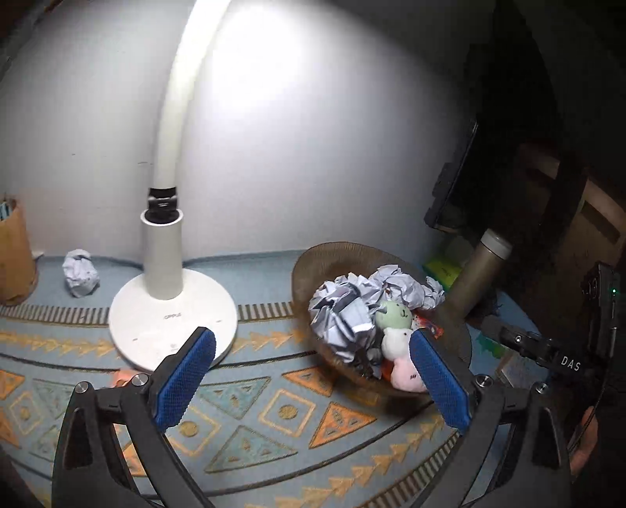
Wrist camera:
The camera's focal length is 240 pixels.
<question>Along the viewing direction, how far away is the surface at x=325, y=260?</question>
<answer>The camera is 0.357 meters from the surface at x=325, y=260.</answer>
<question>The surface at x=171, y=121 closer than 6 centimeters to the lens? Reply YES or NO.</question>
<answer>NO</answer>
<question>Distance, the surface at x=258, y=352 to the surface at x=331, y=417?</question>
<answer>Around 0.110 meters, point to point.</answer>
